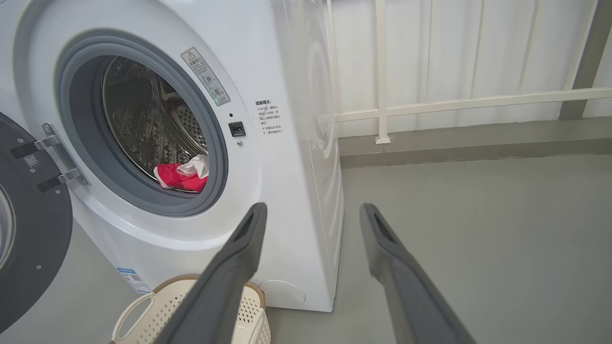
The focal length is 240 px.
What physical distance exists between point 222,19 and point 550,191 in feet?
3.63

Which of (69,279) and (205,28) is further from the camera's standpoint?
(69,279)

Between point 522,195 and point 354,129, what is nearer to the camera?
point 522,195

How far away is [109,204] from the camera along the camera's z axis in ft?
1.71

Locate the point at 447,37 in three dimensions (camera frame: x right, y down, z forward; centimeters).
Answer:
(60.1, -66.4, 96.7)

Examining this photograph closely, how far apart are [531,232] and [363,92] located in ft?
2.89

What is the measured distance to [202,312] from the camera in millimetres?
60

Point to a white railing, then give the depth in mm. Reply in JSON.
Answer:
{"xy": [430, 106], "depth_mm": 1118}

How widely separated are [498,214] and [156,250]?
1008 millimetres

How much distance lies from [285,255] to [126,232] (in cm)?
38.1

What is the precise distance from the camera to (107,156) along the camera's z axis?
49.5 cm

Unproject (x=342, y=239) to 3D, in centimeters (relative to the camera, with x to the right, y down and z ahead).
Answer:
(12.1, 15.4, 78.1)

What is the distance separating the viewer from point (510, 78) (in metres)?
0.99

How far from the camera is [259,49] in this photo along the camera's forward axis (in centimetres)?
27.8

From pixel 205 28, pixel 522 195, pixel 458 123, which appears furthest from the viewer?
pixel 458 123

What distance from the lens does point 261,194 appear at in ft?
1.29

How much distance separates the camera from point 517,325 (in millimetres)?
470

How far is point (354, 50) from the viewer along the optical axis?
1076 mm
